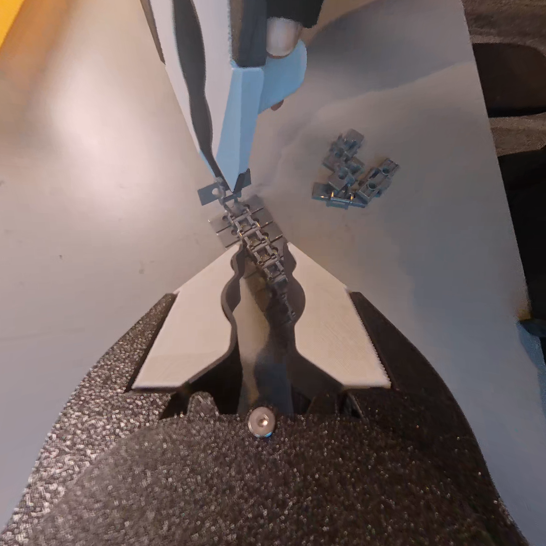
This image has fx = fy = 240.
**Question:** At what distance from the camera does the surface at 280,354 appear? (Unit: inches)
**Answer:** 5.7

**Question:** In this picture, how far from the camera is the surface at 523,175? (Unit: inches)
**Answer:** 7.5

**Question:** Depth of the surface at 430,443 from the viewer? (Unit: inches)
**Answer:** 2.1

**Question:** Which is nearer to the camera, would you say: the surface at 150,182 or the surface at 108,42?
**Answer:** surface at 150,182

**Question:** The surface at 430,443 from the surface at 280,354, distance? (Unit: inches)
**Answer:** 3.8

